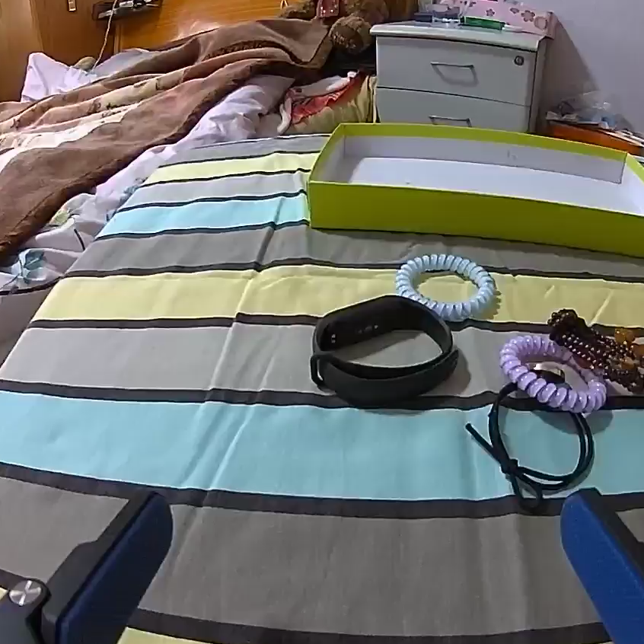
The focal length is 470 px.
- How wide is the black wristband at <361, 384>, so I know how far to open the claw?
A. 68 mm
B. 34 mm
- A
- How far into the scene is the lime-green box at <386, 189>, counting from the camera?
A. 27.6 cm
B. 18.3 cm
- A
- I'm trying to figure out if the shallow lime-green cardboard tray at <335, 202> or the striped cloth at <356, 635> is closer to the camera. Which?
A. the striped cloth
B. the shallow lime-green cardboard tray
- A
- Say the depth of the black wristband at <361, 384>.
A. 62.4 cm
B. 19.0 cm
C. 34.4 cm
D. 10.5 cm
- B
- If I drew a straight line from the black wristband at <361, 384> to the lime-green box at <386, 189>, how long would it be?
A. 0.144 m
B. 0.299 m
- A
